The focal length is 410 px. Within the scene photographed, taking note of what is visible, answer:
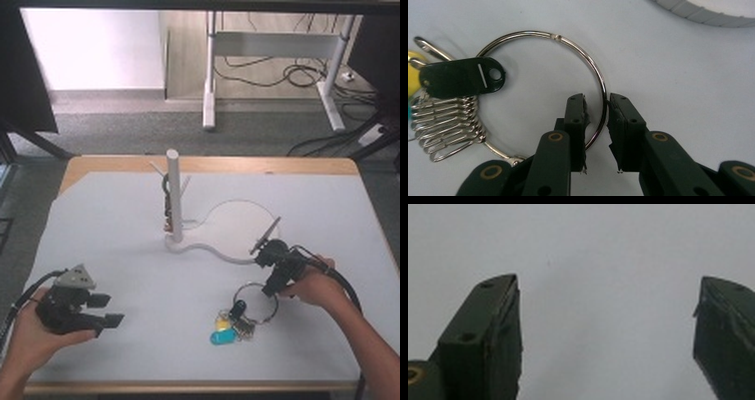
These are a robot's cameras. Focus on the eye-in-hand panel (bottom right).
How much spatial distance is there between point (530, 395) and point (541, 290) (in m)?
0.04

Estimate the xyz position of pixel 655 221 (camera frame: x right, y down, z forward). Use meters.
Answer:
(0.035, -0.038, 0.194)

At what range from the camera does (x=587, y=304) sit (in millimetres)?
173

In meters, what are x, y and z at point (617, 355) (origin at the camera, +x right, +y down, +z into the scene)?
(0.015, 0.023, 0.168)

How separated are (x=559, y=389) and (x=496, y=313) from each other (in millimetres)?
77

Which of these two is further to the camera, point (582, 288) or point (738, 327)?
point (582, 288)

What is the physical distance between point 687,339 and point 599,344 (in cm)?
3.9

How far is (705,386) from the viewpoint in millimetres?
170

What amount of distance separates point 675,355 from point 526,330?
64mm

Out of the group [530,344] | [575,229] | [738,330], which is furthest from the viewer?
[575,229]

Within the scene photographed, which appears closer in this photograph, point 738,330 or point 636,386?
point 738,330

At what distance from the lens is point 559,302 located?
0.17 metres

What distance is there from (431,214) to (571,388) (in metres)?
0.10

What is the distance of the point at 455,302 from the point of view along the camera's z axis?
16.4cm

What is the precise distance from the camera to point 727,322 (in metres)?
0.09

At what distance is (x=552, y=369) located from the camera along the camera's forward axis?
0.16m

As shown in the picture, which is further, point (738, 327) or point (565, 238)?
point (565, 238)

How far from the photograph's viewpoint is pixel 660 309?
179mm

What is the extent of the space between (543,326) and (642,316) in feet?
0.14

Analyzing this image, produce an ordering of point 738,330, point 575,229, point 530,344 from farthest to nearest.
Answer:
point 575,229 > point 530,344 > point 738,330

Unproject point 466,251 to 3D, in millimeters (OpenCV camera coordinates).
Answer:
(-48, -21, 172)

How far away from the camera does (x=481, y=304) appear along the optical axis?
9.4cm

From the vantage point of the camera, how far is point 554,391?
0.518 feet
